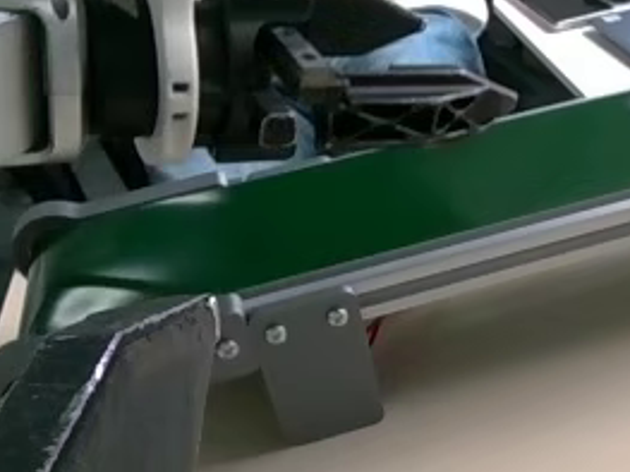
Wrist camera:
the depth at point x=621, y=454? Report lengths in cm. 32.9 cm
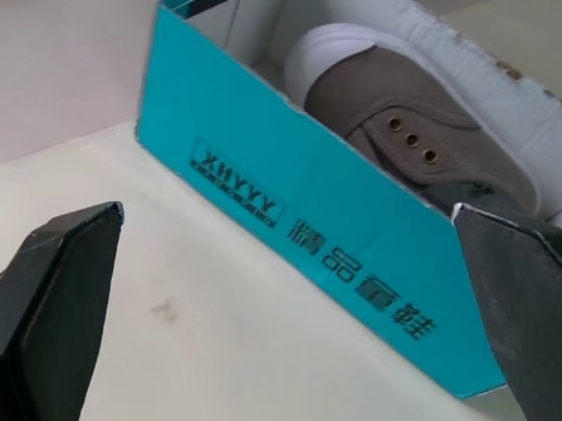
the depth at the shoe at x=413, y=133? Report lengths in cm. 25.5 cm
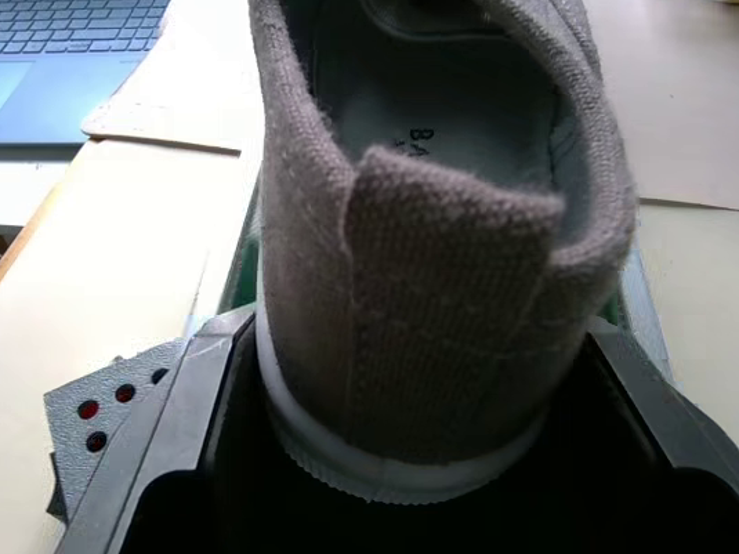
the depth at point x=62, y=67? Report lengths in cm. 41.2 cm
